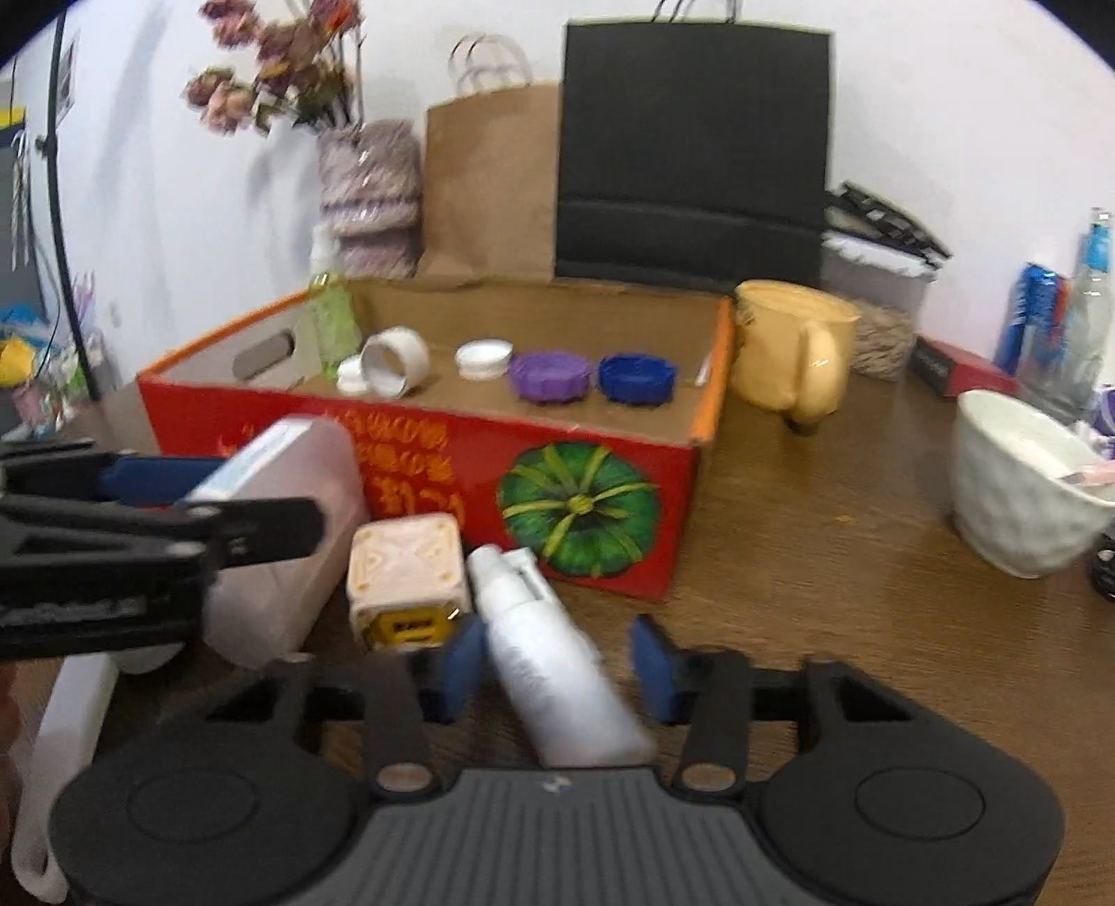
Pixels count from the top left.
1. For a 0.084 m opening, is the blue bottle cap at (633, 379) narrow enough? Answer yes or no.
yes
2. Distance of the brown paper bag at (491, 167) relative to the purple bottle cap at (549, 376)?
Looks like 0.342 m.
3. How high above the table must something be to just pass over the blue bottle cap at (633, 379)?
It reaches 0.023 m.
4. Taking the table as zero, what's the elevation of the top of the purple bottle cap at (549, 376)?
Its top is 0.024 m up.
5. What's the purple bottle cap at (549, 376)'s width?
Probably around 0.053 m.
